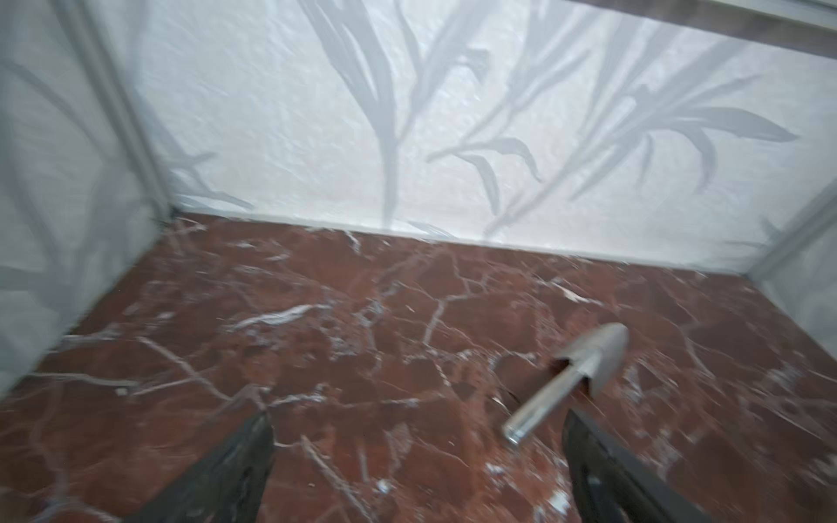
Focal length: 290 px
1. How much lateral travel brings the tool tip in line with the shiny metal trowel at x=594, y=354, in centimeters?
Right by 23.6 centimeters.
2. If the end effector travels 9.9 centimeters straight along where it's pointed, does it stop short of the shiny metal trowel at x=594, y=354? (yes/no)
Yes.
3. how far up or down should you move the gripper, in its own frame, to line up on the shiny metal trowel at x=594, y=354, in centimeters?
Down by 18.8 centimeters.
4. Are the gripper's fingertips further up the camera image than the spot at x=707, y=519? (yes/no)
Yes.
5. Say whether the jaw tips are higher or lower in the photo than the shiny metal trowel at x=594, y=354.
Lower.
